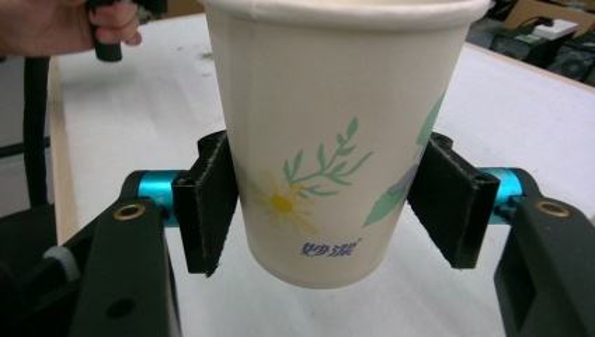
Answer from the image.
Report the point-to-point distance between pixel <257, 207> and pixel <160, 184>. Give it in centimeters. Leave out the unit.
2.7

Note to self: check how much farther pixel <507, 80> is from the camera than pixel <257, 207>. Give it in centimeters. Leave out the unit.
27.3

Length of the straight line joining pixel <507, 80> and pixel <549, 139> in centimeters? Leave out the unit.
12.0

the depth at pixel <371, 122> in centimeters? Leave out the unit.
6.5

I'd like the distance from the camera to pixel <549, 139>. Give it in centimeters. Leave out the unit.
27.4

